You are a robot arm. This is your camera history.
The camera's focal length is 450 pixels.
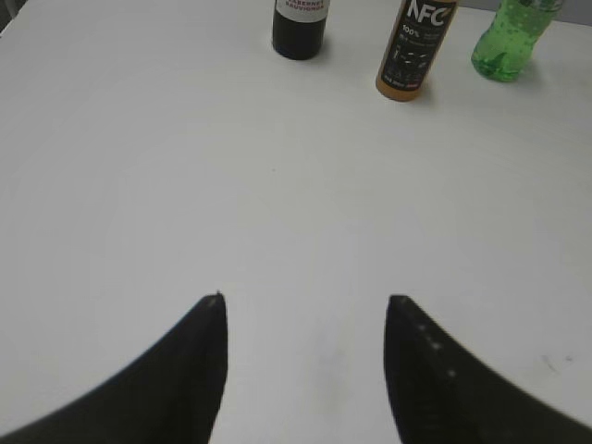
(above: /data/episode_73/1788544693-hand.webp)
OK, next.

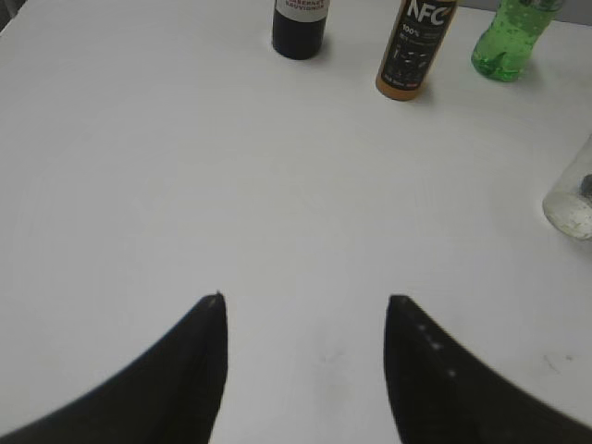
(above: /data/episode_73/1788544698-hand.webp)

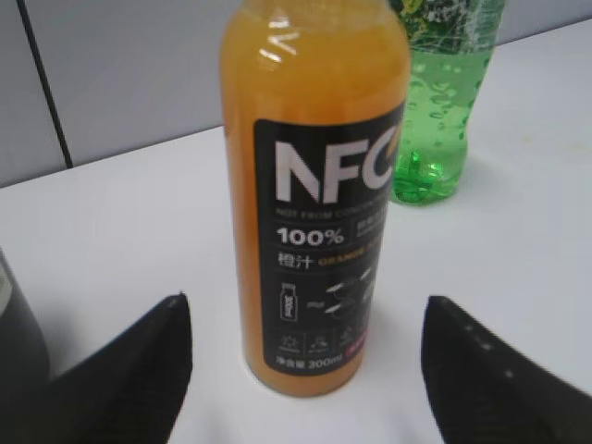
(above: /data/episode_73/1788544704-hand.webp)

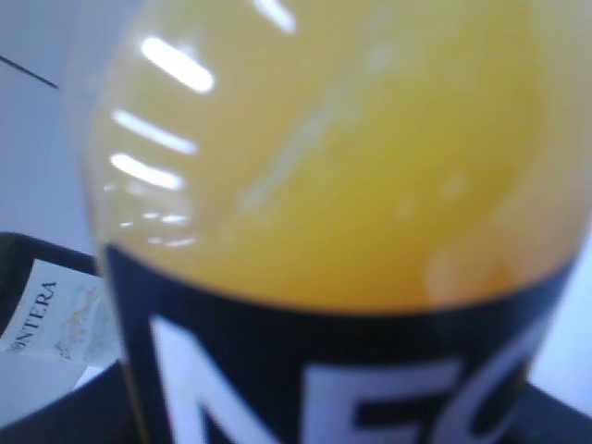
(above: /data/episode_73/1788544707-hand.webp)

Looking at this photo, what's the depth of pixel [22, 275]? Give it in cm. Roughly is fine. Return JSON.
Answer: {"value_cm": 22}
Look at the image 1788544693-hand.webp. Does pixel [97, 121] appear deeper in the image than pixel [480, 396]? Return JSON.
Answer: {"value": true}
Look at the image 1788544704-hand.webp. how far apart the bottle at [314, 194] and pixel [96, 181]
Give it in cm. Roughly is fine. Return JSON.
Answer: {"value_cm": 22}
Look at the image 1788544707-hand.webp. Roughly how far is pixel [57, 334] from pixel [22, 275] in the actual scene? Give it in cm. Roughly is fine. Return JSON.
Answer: {"value_cm": 3}
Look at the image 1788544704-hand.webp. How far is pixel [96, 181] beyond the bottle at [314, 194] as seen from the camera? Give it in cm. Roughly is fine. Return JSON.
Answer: {"value_cm": 17}
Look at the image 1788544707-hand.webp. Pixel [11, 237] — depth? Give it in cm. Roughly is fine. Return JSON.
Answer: {"value_cm": 23}
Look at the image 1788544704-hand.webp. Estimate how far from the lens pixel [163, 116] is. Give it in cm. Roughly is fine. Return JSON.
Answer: {"value_cm": 34}
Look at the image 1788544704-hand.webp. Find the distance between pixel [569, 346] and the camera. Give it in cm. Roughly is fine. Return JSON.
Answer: {"value_cm": 20}
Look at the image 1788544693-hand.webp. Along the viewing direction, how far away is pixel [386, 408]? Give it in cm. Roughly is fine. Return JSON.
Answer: {"value_cm": 32}
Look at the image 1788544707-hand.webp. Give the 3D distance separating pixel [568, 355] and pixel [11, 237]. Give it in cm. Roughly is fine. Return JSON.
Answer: {"value_cm": 26}
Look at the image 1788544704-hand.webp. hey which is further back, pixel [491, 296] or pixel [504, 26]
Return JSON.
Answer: {"value": "pixel [504, 26]"}
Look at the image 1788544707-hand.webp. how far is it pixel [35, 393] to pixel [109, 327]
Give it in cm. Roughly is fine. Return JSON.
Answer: {"value_cm": 32}
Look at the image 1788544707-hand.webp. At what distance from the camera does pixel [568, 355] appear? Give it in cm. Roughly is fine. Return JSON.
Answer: {"value_cm": 17}
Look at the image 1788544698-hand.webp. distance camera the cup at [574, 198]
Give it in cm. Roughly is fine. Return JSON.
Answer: {"value_cm": 41}
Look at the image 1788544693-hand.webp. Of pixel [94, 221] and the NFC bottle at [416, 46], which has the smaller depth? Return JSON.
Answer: {"value": "pixel [94, 221]"}
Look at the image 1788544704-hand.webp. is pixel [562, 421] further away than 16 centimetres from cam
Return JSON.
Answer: {"value": false}
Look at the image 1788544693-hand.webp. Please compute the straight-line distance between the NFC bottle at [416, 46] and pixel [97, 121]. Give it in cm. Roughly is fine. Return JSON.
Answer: {"value_cm": 33}
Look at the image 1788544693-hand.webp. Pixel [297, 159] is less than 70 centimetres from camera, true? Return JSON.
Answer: {"value": true}
